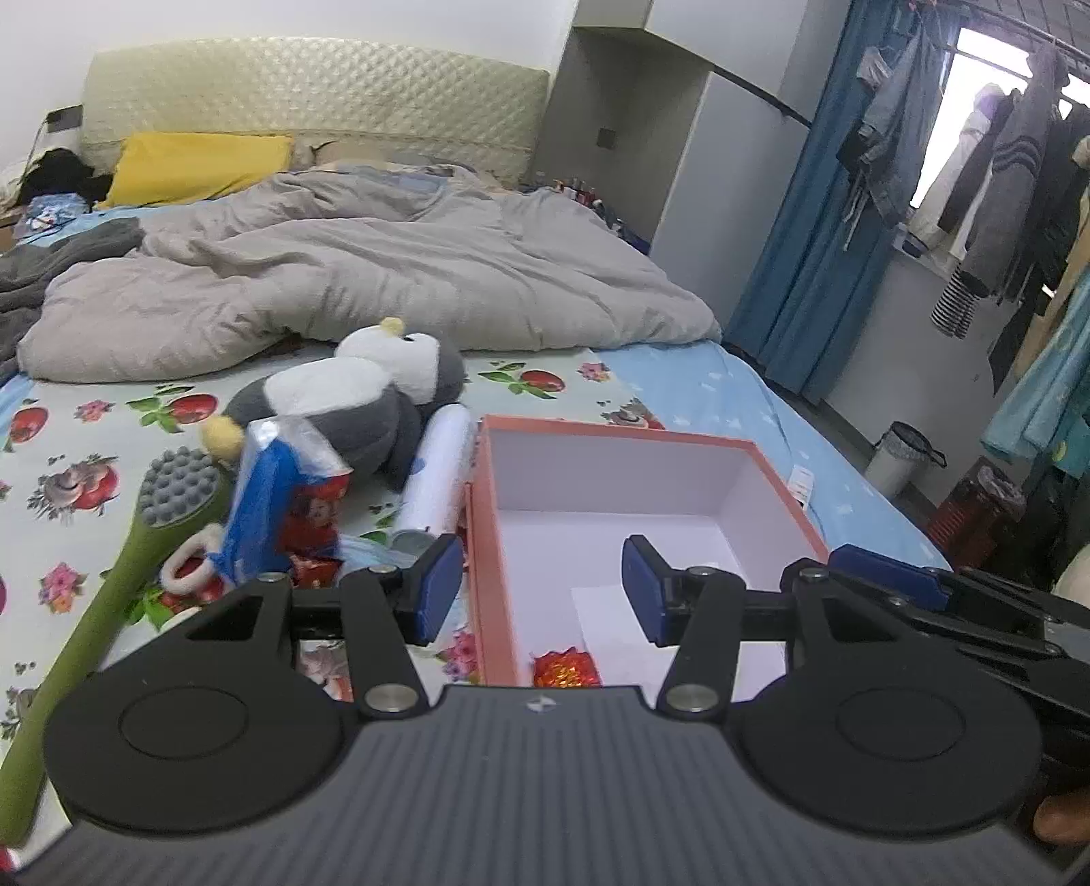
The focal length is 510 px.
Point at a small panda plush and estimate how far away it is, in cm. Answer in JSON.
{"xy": [368, 398], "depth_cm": 47.2}
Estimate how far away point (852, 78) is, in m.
1.600
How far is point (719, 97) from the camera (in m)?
1.597
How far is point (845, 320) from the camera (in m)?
2.021
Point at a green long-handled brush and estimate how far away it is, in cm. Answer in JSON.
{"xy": [183, 490], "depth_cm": 38.1}
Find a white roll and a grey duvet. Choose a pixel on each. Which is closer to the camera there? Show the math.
White roll: pixel (429, 503), depth ≈ 45.0 cm
Grey duvet: pixel (308, 253), depth ≈ 64.8 cm
Compare the depths: 45.0 < 64.8
Answer: white roll
